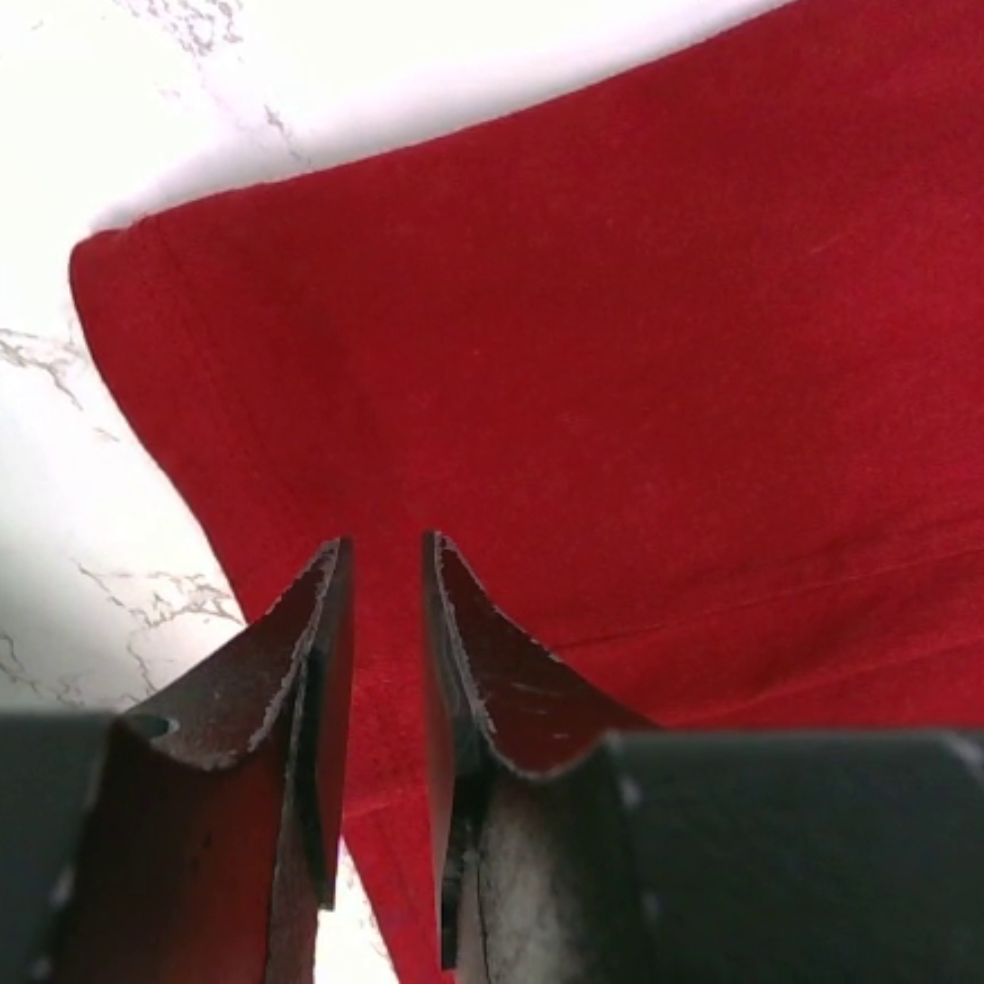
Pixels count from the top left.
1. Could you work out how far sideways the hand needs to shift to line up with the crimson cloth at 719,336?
0.064 m to the right
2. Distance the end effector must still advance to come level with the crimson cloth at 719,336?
0.043 m
